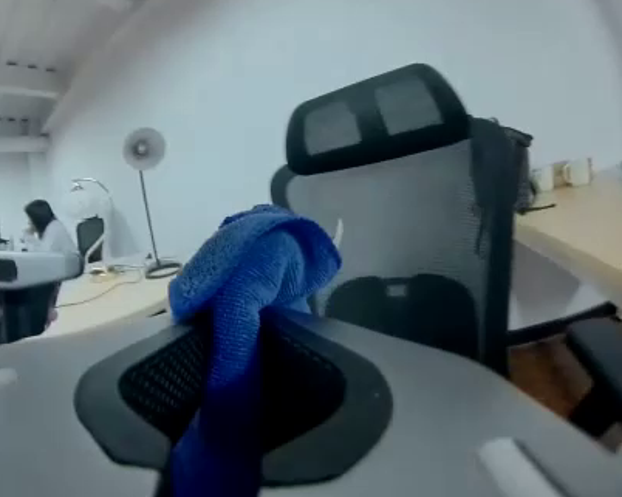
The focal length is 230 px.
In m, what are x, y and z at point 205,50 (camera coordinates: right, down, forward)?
(-0.517, -1.058, 0.876)

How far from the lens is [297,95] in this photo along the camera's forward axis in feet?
2.893

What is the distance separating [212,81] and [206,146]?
35.6 cm

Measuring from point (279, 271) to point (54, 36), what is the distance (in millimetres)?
2797

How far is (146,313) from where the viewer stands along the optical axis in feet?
1.480

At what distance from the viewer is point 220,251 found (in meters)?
0.094

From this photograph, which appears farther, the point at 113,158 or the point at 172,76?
the point at 113,158

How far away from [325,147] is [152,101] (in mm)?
1367

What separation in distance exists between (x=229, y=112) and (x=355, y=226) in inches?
36.44

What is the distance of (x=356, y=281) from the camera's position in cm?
47.2

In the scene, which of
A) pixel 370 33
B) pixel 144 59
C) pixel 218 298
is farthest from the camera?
pixel 144 59

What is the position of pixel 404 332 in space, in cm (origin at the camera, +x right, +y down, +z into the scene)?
(17.0, 15.1, 43.1)

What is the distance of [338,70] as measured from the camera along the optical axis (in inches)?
32.08

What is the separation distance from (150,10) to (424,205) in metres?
2.015

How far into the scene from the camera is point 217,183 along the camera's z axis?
3.596 ft

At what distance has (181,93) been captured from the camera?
3.219ft

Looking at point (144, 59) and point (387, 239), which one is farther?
point (144, 59)

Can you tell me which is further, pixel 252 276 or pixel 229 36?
pixel 229 36

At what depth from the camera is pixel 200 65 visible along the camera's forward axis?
35.79 inches

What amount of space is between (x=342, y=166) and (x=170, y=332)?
416 millimetres

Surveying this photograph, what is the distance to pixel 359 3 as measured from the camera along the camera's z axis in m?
0.687

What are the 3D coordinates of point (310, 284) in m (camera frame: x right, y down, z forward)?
(0.000, 0.018, 0.121)

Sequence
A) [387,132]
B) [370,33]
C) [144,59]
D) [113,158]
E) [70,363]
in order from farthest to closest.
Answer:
[113,158], [144,59], [370,33], [387,132], [70,363]
